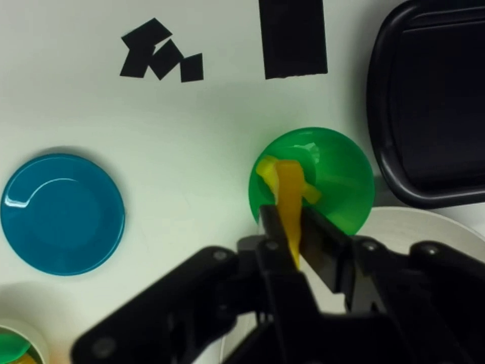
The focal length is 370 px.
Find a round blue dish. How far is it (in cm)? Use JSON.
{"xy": [62, 214], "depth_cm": 29.8}
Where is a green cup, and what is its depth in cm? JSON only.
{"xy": [340, 167], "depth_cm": 25.2}
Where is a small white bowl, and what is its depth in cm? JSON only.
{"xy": [39, 338], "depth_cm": 29.2}
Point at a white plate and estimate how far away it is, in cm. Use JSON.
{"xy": [436, 230], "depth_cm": 29.3}
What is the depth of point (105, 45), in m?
0.290
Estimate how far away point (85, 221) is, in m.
0.299
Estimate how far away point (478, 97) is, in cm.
29.4
